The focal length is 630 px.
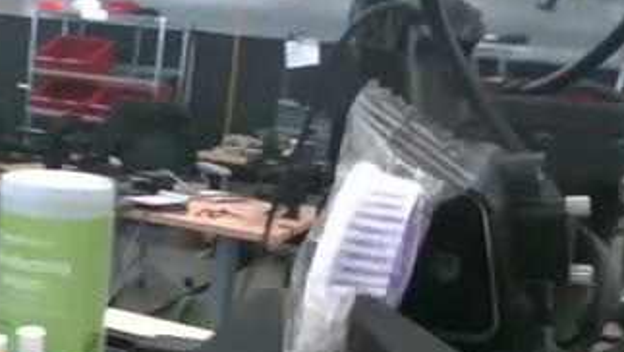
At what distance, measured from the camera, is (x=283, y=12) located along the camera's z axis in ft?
15.434

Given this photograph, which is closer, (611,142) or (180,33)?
(611,142)

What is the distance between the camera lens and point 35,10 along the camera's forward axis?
4.807m

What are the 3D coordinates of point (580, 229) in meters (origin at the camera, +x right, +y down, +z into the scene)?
(0.086, 0.017, 0.210)

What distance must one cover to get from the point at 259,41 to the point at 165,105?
4.902 ft

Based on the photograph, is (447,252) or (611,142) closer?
(447,252)

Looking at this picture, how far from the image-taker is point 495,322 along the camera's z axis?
0.170 meters

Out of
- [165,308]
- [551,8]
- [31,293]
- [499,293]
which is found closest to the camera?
[499,293]

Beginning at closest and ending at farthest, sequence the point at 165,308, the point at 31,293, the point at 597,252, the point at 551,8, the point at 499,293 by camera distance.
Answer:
the point at 499,293, the point at 597,252, the point at 31,293, the point at 165,308, the point at 551,8

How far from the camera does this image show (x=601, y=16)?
14.590 ft

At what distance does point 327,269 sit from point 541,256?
0.259 ft

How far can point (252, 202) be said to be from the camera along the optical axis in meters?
2.332

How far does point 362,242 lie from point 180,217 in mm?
1887

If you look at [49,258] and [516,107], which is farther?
[49,258]

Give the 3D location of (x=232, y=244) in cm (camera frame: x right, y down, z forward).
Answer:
(-29.2, 24.9, 224.7)

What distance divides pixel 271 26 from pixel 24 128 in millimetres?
2618

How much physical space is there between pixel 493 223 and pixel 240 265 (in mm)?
2254

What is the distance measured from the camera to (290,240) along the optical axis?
1.977m

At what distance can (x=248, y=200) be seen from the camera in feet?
7.771

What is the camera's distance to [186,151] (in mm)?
3423

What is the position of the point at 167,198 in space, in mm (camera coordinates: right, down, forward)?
(-493, 75, 2079)

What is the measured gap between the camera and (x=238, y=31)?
4.713 m
